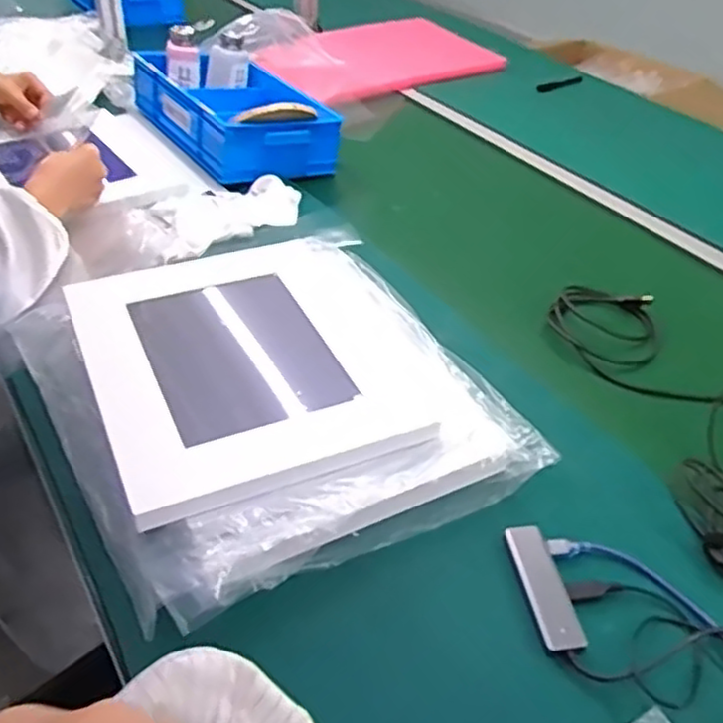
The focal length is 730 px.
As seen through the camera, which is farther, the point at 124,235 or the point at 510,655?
the point at 124,235

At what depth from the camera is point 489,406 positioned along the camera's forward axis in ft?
2.167

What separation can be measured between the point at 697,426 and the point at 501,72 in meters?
1.132

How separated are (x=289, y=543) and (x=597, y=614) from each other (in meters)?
0.229

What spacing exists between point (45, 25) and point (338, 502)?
5.790 feet

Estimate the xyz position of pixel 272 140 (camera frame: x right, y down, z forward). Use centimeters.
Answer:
(-13.2, -32.8, 108.3)

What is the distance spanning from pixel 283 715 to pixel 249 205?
87.0cm

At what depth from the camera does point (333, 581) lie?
53.7cm

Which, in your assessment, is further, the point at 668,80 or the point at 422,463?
the point at 668,80

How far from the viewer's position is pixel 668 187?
143.5cm

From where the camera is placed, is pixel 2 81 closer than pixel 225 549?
No

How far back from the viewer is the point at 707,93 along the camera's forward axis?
2086 mm

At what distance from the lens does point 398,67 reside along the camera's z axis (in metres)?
1.590

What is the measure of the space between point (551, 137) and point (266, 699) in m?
1.487

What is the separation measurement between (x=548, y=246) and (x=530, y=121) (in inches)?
20.75

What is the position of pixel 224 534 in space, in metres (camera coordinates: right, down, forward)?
(-0.098, 0.125, 0.524)

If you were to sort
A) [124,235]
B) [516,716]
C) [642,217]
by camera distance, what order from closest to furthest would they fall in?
[516,716] < [124,235] < [642,217]

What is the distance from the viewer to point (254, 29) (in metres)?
1.325

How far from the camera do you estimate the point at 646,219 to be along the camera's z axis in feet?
3.524

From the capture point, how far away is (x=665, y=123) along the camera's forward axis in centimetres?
141.9

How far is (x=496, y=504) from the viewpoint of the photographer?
60.4cm

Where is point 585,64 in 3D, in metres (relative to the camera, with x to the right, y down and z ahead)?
(0.689, -0.915, 2.243)

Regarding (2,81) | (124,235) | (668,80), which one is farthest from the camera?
(668,80)
